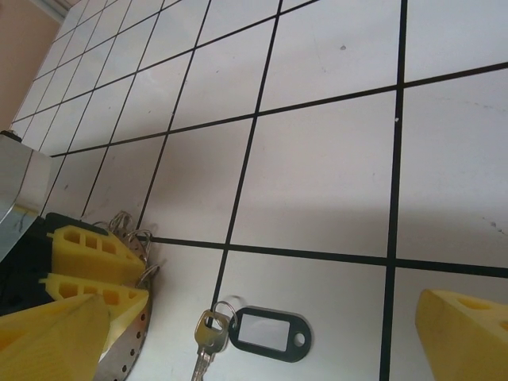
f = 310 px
### Report the key located at column 210, row 339's offset above or below the gripper's aim line in the gripper's own frame. Give it in cm.
down by 8.5

### For the key located at column 210, row 339, what's the left/right correction for the gripper, in cm?
left by 2.7

### How far forward is the key located at column 210, row 339, measured from the fingertips along where the gripper points, in cm? Just the number.
5.7

